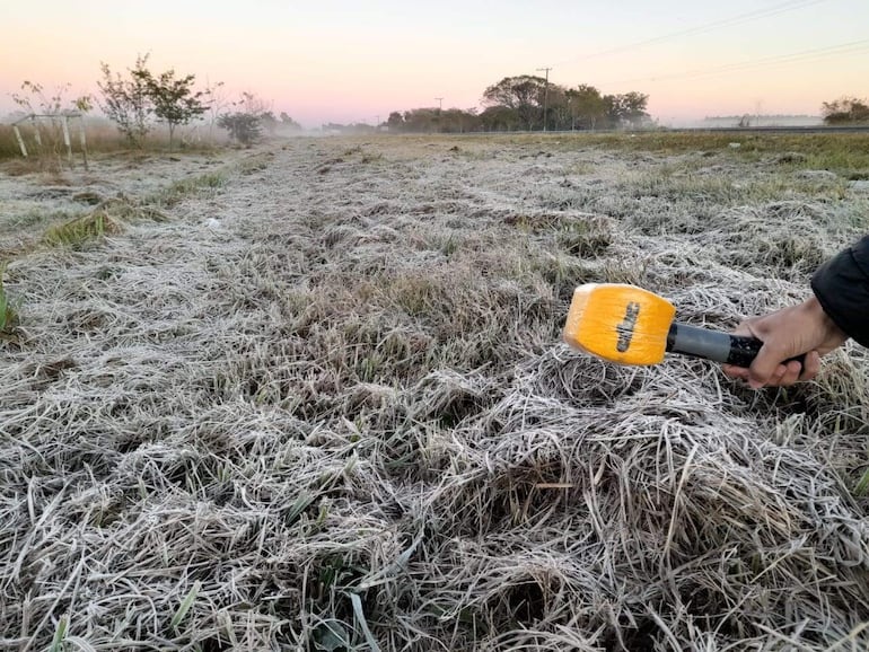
Prompt: Taking depth into account, what's the distance between pixel (488, 483) and the black handle of device at (716, 345), in cm? Roughly is fine.
Response: Approx. 29cm.

Prompt: How far back from the lens is the black handle of device at (716, 345), in cm? Roughly is fine.
Response: Approx. 54cm.

Prompt: Which object has the greater depth, pixel (149, 463) or the yellow handheld device at (646, 328)?
Response: Pixel (149, 463).

Prompt: Distance from camera: which is greater, pixel (87, 518) or pixel (44, 456)?
Response: Pixel (44, 456).

Prompt: How far is pixel (488, 483) from where the picture was taken, in cm? Roughly is fine.
Response: Approx. 65cm.

